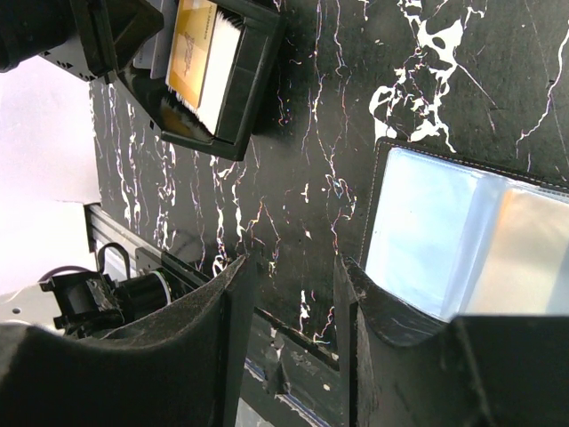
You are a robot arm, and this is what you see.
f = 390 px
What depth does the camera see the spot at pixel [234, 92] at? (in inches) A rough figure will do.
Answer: 12
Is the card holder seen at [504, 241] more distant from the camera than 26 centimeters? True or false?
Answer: False.
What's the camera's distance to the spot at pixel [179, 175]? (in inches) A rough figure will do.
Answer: 19
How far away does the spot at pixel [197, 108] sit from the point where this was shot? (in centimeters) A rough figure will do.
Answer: 33
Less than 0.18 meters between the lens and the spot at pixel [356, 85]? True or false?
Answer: False.
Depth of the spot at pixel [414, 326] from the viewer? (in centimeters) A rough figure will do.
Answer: 8
